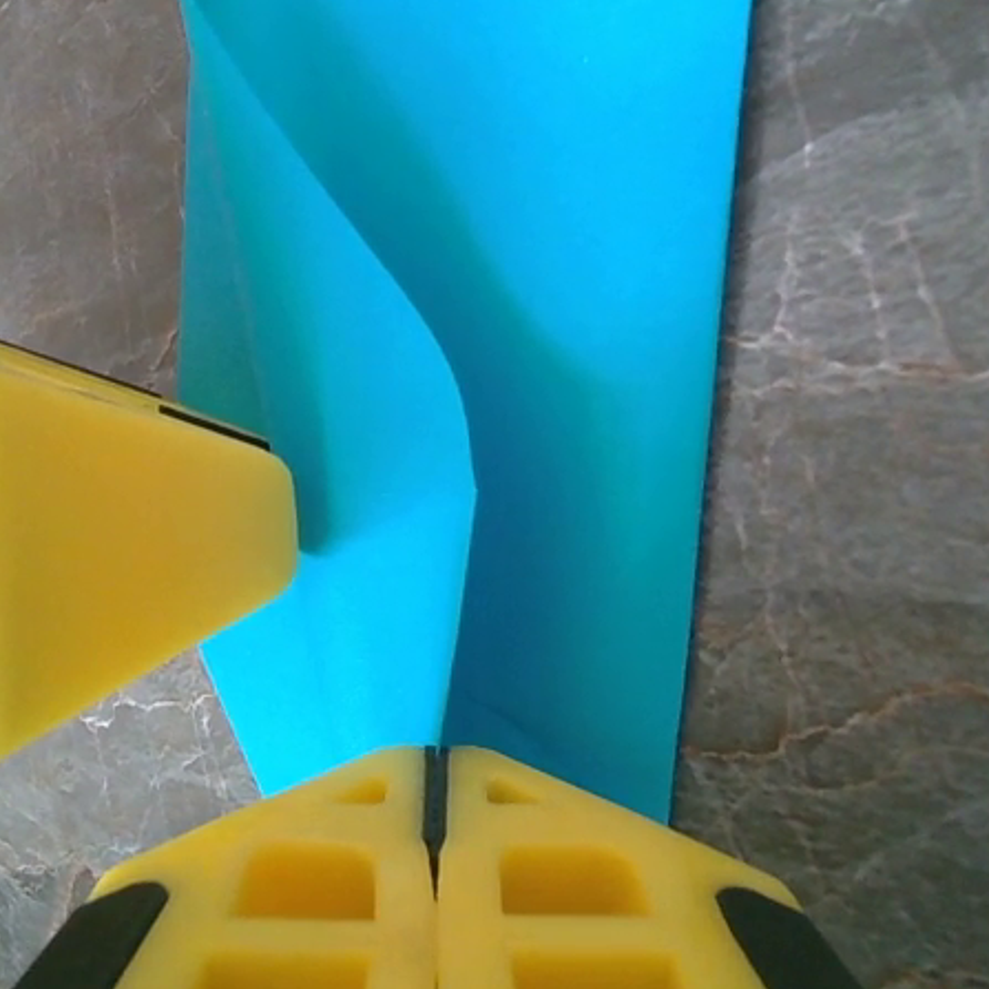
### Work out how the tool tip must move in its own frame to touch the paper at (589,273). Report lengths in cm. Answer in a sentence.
The move that takes the tool tip to the paper at (589,273), in its own frame, is 1.5cm right, 5.0cm up and 2.4cm forward.

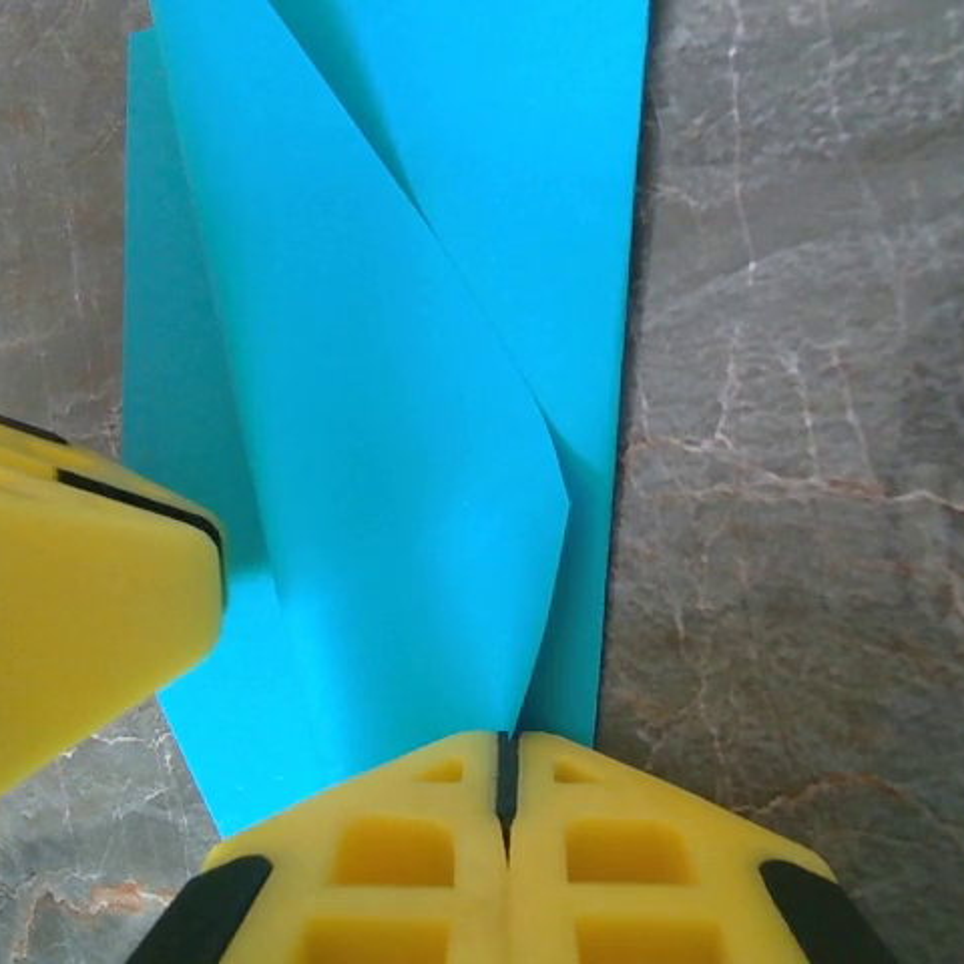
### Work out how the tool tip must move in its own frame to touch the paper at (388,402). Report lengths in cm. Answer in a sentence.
The move that takes the tool tip to the paper at (388,402), in its own frame, is 1.6cm left, 3.8cm up and 2.3cm forward.

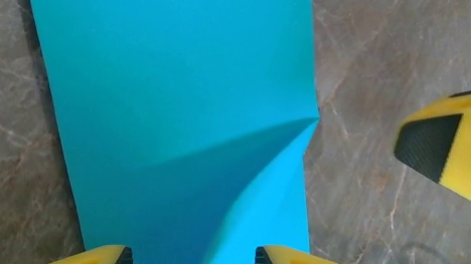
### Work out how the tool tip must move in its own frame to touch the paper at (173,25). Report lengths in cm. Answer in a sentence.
The move that takes the tool tip to the paper at (173,25), in its own frame, is 0.6cm left, 4.7cm up and 3.9cm forward.

